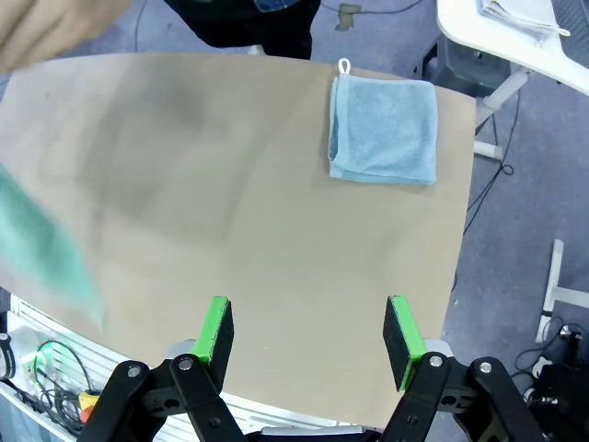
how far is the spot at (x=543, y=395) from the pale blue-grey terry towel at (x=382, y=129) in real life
55.5in
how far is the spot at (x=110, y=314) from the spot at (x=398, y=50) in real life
62.4in
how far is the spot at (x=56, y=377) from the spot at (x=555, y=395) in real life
72.9in
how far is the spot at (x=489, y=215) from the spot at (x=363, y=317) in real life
44.6in
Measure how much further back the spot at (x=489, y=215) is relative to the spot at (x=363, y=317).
32.1in
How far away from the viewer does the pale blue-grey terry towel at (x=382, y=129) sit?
19.8in
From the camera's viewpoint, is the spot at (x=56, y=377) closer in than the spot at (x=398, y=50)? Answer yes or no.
yes
